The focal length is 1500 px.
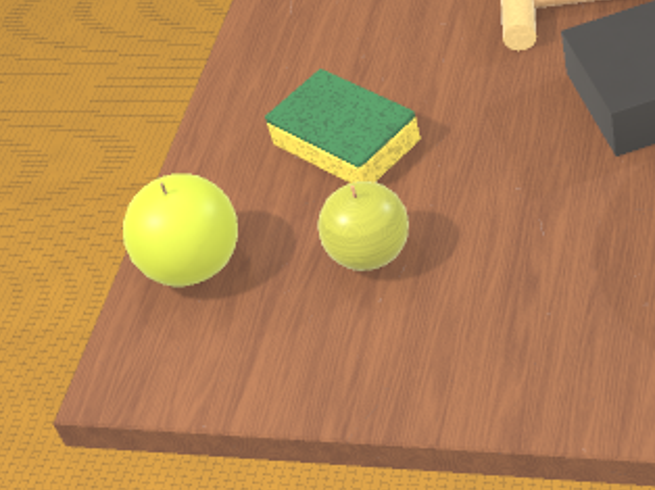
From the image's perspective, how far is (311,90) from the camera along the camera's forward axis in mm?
1171

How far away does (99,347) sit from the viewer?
107.7cm

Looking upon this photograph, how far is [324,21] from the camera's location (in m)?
1.277

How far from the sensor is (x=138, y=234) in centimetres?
105.5

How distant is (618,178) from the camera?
3.544 ft

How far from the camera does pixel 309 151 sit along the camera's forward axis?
3.758ft

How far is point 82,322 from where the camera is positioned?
2.287 m

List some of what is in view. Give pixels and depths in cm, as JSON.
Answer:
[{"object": "sponge", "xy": [343, 128], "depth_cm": 113.4}]

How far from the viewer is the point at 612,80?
1086 mm
